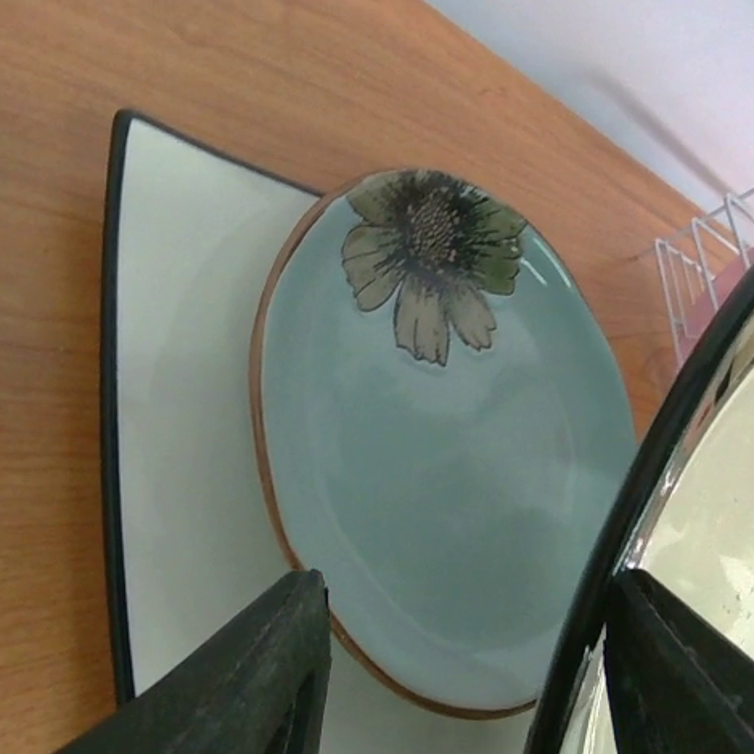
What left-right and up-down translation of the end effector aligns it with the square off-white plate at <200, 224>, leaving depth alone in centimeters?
Left by 7.5 centimeters; up by 3.7 centimeters.
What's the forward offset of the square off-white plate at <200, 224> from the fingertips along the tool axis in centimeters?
About 10.7 centimeters.
